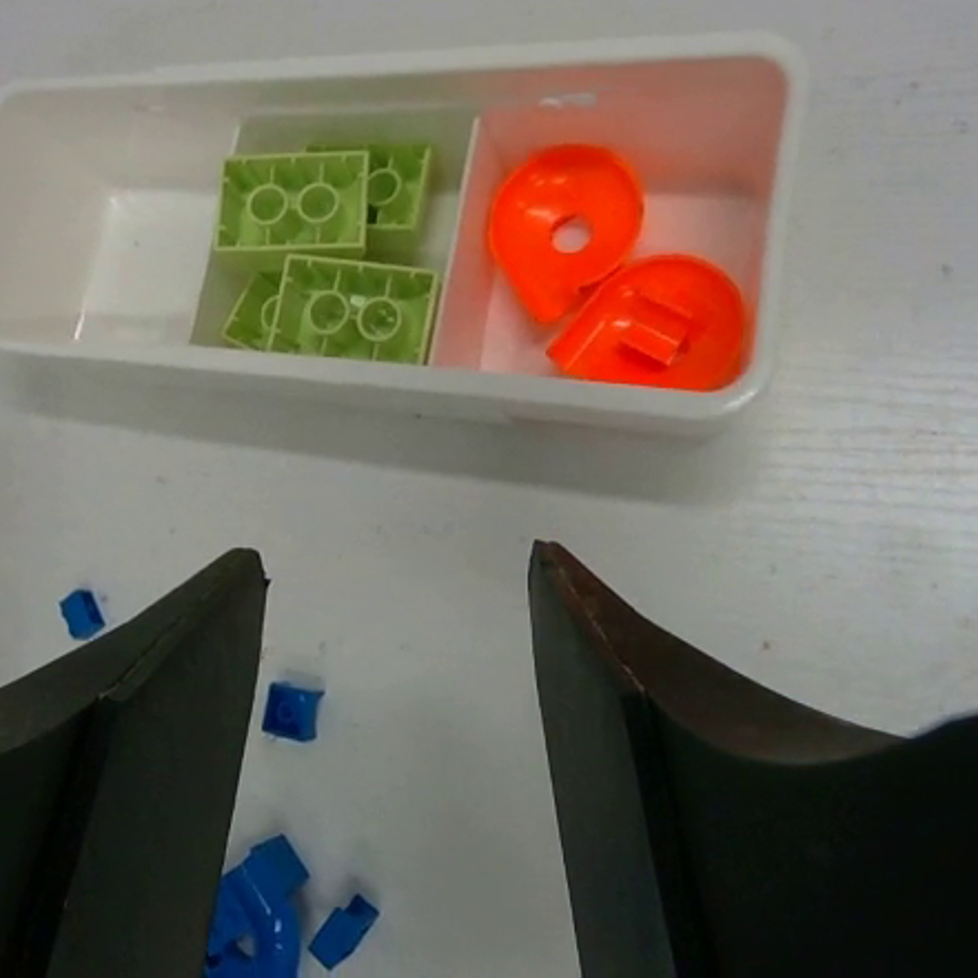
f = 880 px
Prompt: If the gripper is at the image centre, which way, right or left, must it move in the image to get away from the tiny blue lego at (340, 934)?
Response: right

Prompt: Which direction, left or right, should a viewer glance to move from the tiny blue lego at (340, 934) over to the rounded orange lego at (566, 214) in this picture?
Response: right

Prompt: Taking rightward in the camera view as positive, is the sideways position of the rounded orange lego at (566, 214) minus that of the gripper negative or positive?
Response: positive

